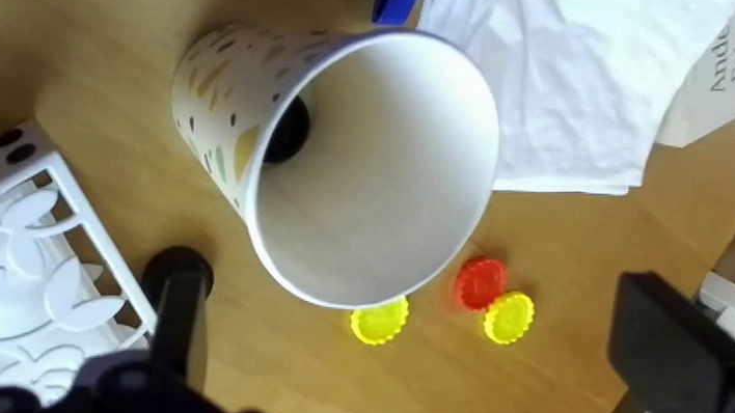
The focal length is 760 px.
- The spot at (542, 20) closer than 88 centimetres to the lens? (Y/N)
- Y
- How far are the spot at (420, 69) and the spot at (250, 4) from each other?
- ~9.4 centimetres
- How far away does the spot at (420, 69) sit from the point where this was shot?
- The camera is 25.1 centimetres from the spot at (420, 69).
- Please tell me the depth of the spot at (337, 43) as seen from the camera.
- Close to 21.8 centimetres.
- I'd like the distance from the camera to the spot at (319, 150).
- The camera is 31.4 centimetres from the spot at (319, 150).
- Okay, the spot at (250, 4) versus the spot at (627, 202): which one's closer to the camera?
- The closer one is the spot at (250, 4).
